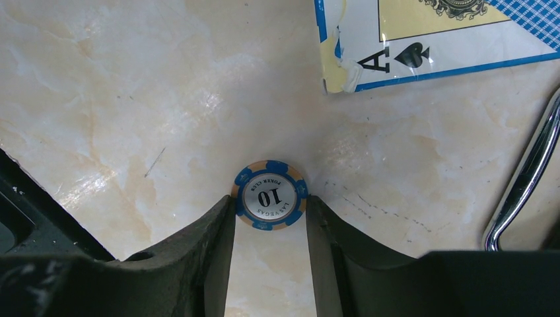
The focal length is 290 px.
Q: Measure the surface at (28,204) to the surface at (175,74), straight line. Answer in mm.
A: About 108 millimeters.
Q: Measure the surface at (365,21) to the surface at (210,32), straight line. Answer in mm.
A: About 64 millimeters.
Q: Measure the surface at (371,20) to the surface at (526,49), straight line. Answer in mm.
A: About 60 millimeters.
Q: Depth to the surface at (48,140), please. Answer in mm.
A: About 138 millimeters.
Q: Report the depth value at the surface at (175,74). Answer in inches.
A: About 5.0 inches.
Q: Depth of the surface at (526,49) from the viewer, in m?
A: About 0.105 meters.
